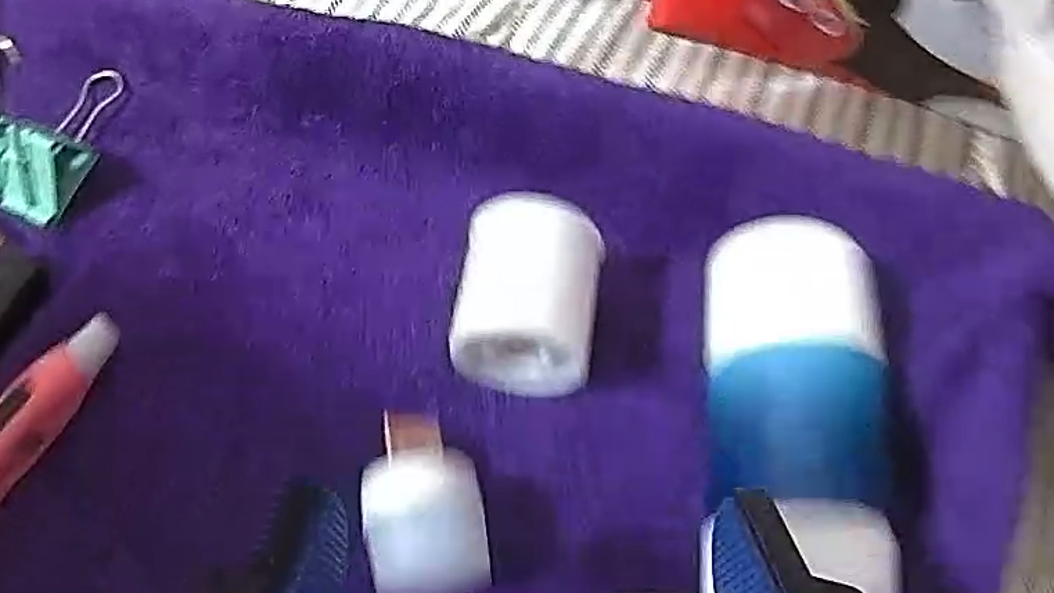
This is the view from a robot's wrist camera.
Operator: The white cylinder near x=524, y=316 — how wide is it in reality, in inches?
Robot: 1.1 in
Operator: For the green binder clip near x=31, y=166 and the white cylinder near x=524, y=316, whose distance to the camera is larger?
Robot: The green binder clip
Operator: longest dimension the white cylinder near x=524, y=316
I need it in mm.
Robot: 42 mm
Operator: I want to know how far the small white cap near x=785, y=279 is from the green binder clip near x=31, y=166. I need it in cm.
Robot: 20.5 cm
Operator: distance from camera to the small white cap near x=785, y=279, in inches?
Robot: 6.3 in
